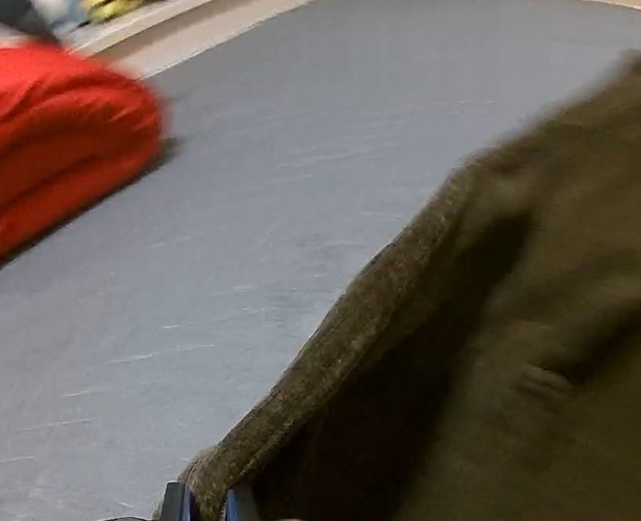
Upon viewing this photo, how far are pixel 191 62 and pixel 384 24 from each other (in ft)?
1.45

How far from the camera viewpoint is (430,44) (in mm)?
969

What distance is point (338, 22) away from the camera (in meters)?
1.23

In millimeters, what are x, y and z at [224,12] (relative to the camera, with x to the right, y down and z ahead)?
(-212, -625, 1343)

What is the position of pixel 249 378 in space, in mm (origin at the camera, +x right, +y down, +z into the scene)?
(-53, 87, 423)

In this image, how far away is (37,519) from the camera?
0.34 metres

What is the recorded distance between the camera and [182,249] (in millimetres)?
602

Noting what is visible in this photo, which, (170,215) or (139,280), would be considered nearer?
(139,280)

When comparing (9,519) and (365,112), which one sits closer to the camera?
(9,519)

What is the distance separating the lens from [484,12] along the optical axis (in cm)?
106.7

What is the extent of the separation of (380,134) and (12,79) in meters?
0.46

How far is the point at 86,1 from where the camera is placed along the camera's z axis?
1.48 metres

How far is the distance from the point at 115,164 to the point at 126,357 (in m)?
0.38

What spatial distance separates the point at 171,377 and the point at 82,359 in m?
0.11

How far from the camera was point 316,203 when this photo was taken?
2.002 feet

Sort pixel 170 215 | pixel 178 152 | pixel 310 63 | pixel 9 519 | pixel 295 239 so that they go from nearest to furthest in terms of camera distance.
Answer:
1. pixel 9 519
2. pixel 295 239
3. pixel 170 215
4. pixel 178 152
5. pixel 310 63

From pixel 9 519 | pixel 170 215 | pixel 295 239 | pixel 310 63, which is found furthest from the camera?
pixel 310 63

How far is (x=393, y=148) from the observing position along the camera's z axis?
26.50 inches

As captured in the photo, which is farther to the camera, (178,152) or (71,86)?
(178,152)

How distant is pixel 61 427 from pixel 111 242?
292mm

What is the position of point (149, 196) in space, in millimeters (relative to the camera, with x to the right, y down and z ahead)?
(-220, -88, 737)

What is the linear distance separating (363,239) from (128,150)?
0.41m

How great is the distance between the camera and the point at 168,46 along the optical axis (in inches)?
50.32
